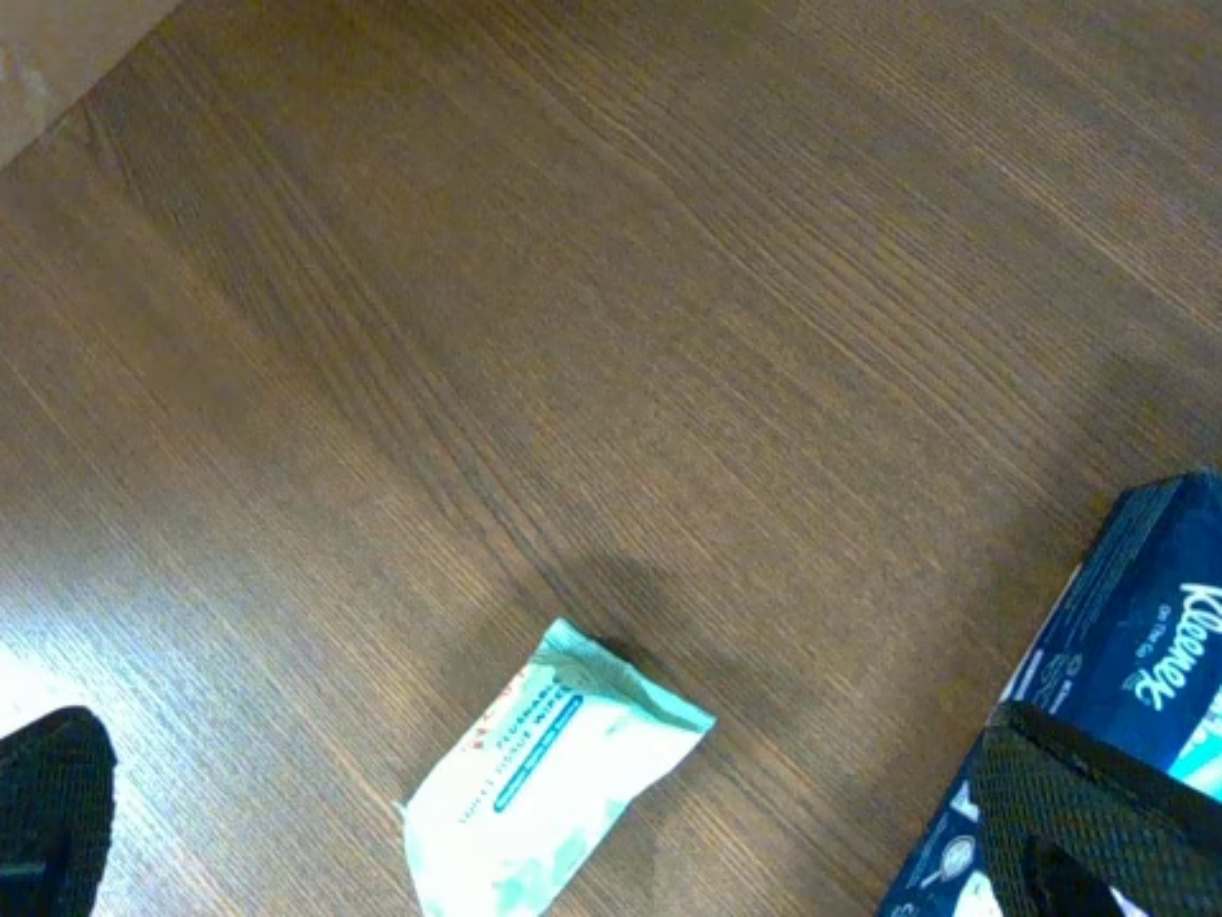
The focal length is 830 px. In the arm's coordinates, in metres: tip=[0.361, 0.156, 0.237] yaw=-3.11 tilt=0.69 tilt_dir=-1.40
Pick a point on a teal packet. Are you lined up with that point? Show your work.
Teal packet: at (581, 734)
Where the gripper would land, going straight down: (633, 684)
Offset right in the image ≈ -0.018 m
Offset up in the image ≈ -0.016 m
Image right, in the arm's axes = (cos(yaw), sin(yaw)) = (cos(-3.11), sin(-3.11)) = (-1.000, -0.032)
Image up, in the arm's axes = (-sin(yaw), cos(yaw)) = (0.032, -1.000)
Move = offset right × image right + offset up × image up = -0.018 × (-1.000, -0.032) + (-0.016) × (0.032, -1.000) = (0.017, 0.017) m
Target = tip + move = (0.361, 0.156) + (0.017, 0.017) = (0.378, 0.173) m
Distance to move = √(0.017² + 0.017²) = 0.024 m
Lined up (within 0.02 m)? 0.024 ≥ 0.02, so no
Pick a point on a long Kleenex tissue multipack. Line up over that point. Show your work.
Long Kleenex tissue multipack: at (1202, 658)
Where the gripper would land, going straight down: (633, 684)
Offset right in the image ≈ 0.180 m
Offset up in the image ≈ 0.011 m
Image right, in the arm's axes = (cos(yaw), sin(yaw)) = (cos(-3.11), sin(-3.11)) = (-1.000, -0.032)
Image up, in the arm's axes = (-sin(yaw), cos(yaw)) = (0.032, -1.000)
Move = offset right × image right + offset up × image up = 0.180 × (-1.000, -0.032) + 0.011 × (0.032, -1.000) = (-0.180, -0.017) m
Target = tip + move = (0.361, 0.156) + (-0.180, -0.017) = (0.181, 0.139) m
Distance to move = √((-0.180)² + (-0.017)²) = 0.181 m
Lined up before moving (within 0.02 m)? 0.181 ≥ 0.02, so no
